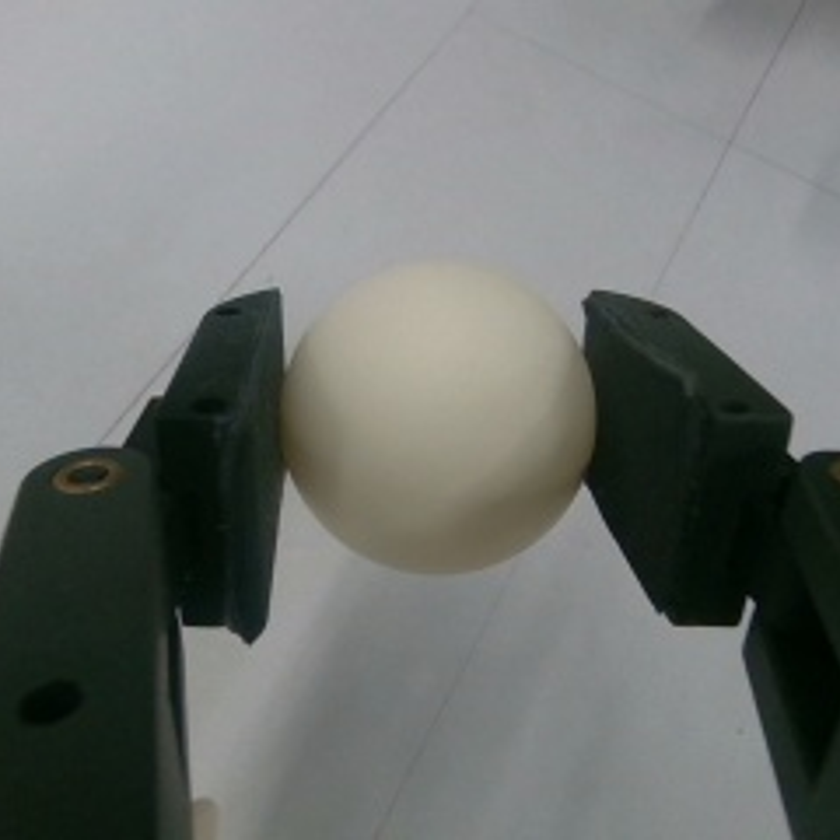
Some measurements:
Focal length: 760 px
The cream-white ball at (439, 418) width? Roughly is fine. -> 4cm.
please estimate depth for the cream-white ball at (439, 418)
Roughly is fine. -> 9cm.
